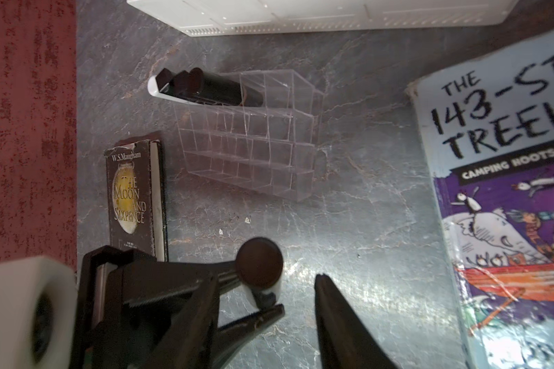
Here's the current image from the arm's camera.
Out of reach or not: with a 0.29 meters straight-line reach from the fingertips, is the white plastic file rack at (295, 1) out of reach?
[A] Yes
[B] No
B

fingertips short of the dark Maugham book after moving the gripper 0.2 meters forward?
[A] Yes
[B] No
A

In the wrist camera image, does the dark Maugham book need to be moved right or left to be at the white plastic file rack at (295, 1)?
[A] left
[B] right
B

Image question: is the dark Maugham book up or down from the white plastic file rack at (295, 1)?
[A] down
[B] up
A

